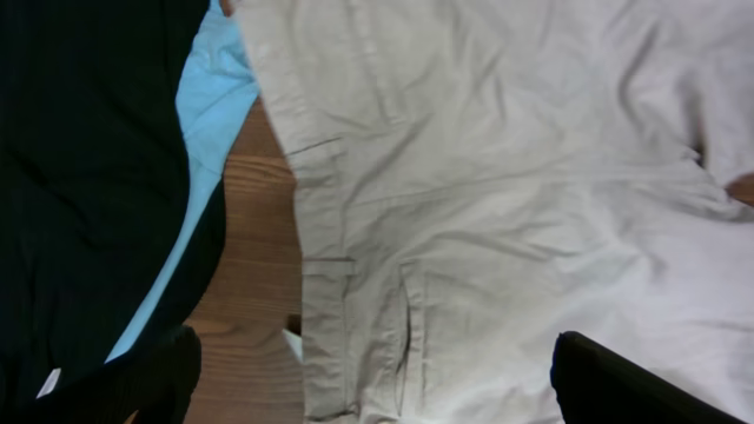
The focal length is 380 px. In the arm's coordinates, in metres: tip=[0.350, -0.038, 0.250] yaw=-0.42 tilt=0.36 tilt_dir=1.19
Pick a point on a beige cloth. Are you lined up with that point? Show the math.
Beige cloth: at (493, 124)
Spot straight below the gripper: (381, 221)
Gap right in the picture ≈ 0.098 m
Gap up in the picture ≈ 0.090 m
Picture right, in the arm's axes = (cos(yaw), sin(yaw)) = (cos(-0.42), sin(-0.42)) = (0.913, -0.408)
Picture up, in the arm's axes = (-sin(yaw), cos(yaw)) = (0.408, 0.913)
Move = gap right × picture right + gap up × picture up = 0.098 × (0.913, -0.408) + 0.090 × (0.408, 0.913) = (0.126, 0.042) m
Goal = tip + move = (0.350, -0.038) + (0.126, 0.042) = (0.476, 0.004) m
Length of the move = √(0.126² + 0.042²) = 0.133 m
Lined up (within 0.02 m)? 0.133 ≥ 0.02, so no
